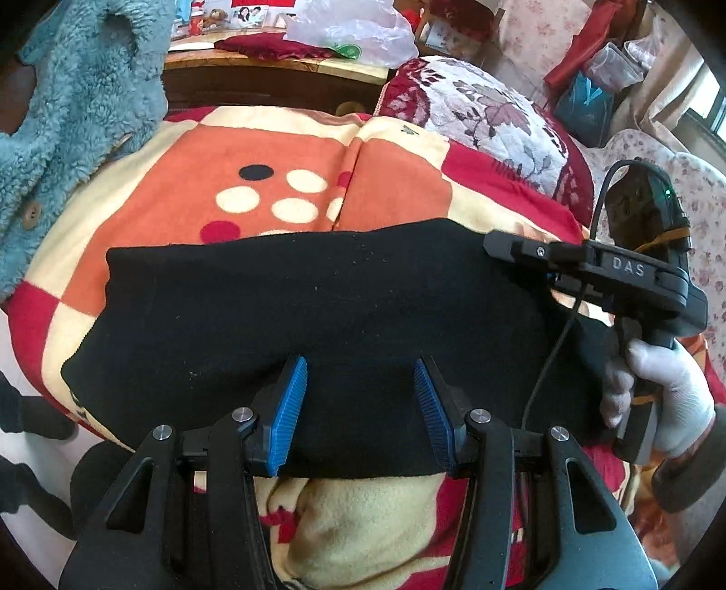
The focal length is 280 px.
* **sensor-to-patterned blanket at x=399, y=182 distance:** 23.9 cm
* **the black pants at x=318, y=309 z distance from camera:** 13.4 cm
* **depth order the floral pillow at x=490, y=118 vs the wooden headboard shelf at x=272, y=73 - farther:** the wooden headboard shelf
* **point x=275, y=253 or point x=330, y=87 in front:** point x=275, y=253
